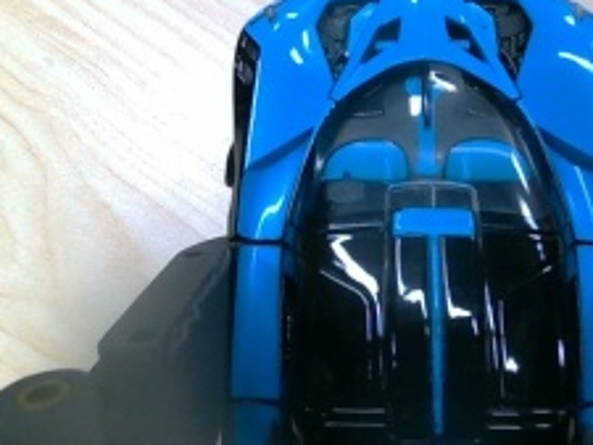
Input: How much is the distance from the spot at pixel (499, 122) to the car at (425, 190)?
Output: 1.6cm
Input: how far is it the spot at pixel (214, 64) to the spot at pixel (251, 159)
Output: 7.8cm
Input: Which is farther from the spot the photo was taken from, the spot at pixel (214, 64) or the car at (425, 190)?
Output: the spot at pixel (214, 64)
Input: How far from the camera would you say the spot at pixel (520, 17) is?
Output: 9.1cm
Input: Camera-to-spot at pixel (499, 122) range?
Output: 8.2cm
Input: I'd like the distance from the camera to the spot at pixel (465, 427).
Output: 7.1cm
